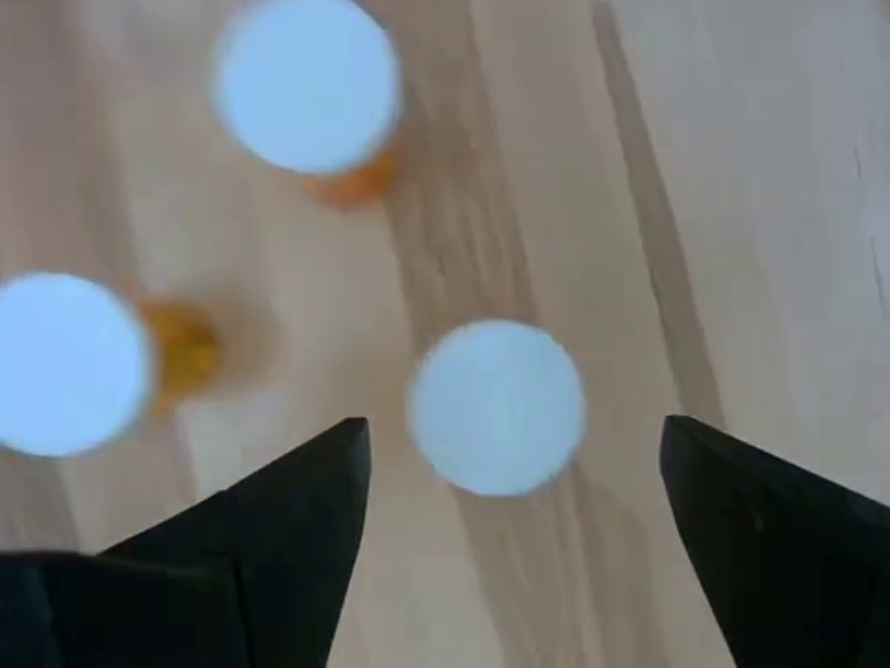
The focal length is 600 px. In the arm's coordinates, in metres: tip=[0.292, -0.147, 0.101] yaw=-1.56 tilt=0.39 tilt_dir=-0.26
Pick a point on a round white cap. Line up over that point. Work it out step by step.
Round white cap: pixel (494, 396)
Spot straight below the gripper: (490, 419)
Offset right in the image: about 0.001 m
Offset up in the image: about 0.006 m
Image right, in the arm's axes = (cos(yaw), sin(yaw)) = (cos(-1.56), sin(-1.56)) = (0.011, -1.000)
Image up, in the arm's axes = (-sin(yaw), cos(yaw)) = (1.000, 0.011)
Move = offset right * image right + offset up * image up = 0.001 * (0.011, -1.000) + 0.006 * (1.000, 0.011) = (0.006, -0.001) m
New position = tip + move = (0.292, -0.147) + (0.006, -0.001) = (0.298, -0.148) m
Distance to move = sqrt(0.006^2 + (-0.001)^2) = 0.006 m
Lined up before moving (within 0.02 m)? 0.006 < 0.02, so yes
